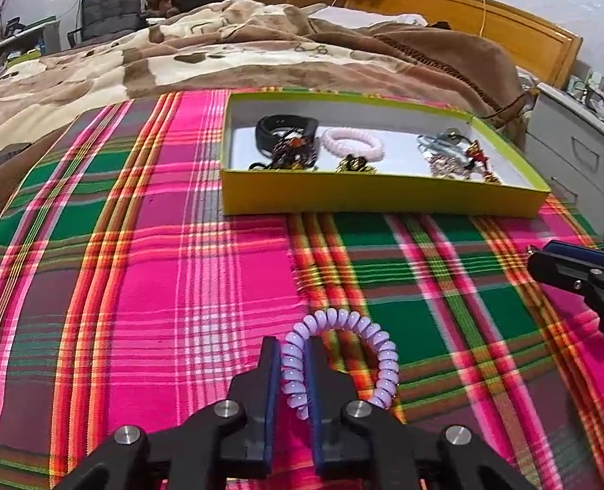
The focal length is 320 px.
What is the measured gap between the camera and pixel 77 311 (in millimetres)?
139

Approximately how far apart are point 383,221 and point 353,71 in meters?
0.628

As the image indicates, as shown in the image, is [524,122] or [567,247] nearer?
[567,247]

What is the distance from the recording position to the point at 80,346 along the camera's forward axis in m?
0.126

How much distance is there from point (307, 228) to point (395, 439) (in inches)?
5.92

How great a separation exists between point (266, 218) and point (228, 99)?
0.139m

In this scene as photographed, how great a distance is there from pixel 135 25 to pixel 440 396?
2.479m

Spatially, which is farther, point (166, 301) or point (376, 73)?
point (376, 73)

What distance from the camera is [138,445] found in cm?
5.9

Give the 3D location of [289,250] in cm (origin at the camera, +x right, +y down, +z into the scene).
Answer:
(-0.7, 0.3, 18.7)

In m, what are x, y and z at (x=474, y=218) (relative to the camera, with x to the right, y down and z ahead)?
(0.139, -0.023, 0.233)

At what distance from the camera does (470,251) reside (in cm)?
20.3

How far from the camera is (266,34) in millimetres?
925

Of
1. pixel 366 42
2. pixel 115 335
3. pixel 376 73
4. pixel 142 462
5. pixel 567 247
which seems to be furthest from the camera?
pixel 366 42

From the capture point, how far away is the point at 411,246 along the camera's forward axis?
0.657ft

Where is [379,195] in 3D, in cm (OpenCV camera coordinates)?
(5.2, -3.3, 20.8)

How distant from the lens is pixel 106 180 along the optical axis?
222 mm

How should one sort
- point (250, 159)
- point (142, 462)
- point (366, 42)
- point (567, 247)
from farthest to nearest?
point (366, 42)
point (250, 159)
point (567, 247)
point (142, 462)

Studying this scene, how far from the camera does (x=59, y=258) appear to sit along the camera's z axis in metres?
0.162

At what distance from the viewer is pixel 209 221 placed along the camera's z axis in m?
0.199

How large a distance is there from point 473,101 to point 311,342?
0.849 m

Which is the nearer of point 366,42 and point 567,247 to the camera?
point 567,247

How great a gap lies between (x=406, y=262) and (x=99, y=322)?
17.7 cm
